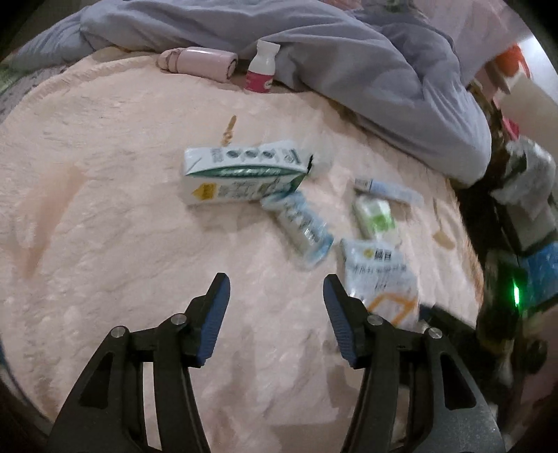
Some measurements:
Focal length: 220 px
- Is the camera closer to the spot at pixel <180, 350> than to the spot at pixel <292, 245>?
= Yes
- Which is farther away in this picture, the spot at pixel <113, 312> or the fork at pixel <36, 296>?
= Fork not found
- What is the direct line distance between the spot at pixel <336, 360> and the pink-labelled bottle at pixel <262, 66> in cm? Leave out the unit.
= 42.4
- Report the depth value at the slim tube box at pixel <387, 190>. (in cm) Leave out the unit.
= 25.8
